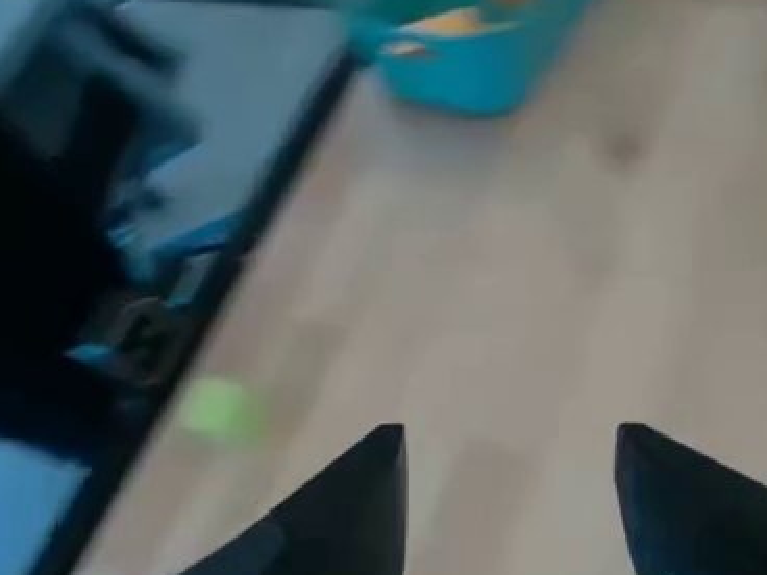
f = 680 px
pixel of the lone green block:
(219,407)
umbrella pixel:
No umbrella visible.
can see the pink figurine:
No.
